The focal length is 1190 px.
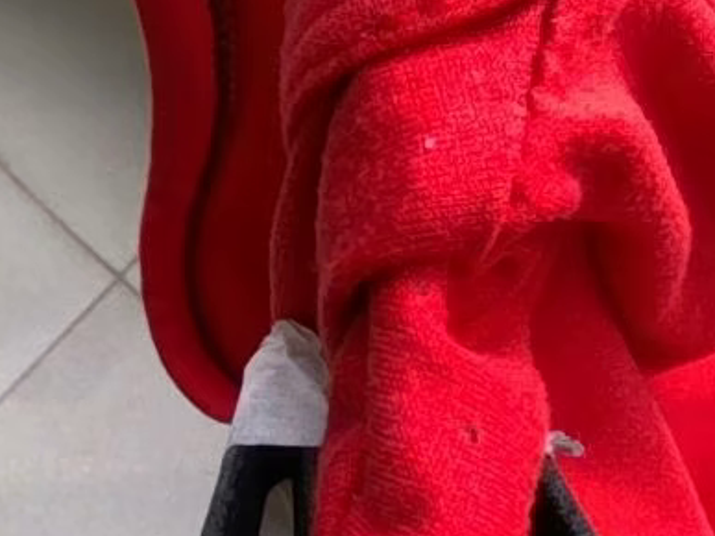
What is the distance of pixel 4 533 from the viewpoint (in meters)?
1.020

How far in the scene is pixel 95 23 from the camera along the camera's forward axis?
1.333 metres

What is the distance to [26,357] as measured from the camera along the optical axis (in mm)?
1115

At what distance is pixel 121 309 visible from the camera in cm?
110.6

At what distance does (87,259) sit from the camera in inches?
45.34

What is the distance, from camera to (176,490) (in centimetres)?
97.7

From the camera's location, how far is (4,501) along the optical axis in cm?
103.7

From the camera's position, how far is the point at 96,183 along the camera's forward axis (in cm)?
119.9

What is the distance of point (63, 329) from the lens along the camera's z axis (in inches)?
43.93
